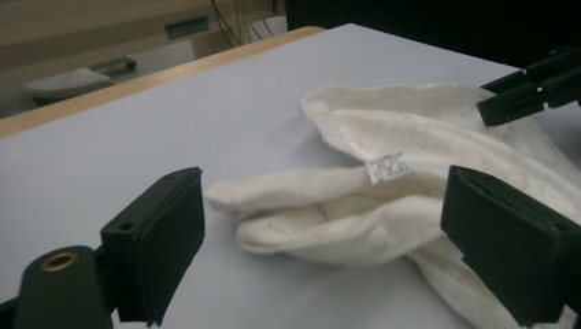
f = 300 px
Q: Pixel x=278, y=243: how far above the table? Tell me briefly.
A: Measured up from the table, pixel x=278, y=243 is at 2.2 cm.
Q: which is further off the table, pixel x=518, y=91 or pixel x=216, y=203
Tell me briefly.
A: The one that's higher is pixel x=518, y=91.
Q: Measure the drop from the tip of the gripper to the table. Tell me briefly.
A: To bring its tips level with the table, the hand must descend 8.7 cm.
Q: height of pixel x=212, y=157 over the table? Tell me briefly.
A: Relative to the table, the height of pixel x=212, y=157 is 0.0 cm.
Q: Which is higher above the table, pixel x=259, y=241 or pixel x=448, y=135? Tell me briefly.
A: Of pixel x=259, y=241 and pixel x=448, y=135, pixel x=448, y=135 is higher.
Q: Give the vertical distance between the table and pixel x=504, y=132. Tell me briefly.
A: Relative to the table, the height of pixel x=504, y=132 is 1.8 cm.
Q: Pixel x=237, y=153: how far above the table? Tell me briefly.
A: Pixel x=237, y=153 is 0.0 cm above the table.
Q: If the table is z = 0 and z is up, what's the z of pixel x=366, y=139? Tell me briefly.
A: Measured up from the table, pixel x=366, y=139 is at 2.3 cm.
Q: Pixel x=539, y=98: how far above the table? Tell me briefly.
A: Relative to the table, the height of pixel x=539, y=98 is 5.1 cm.
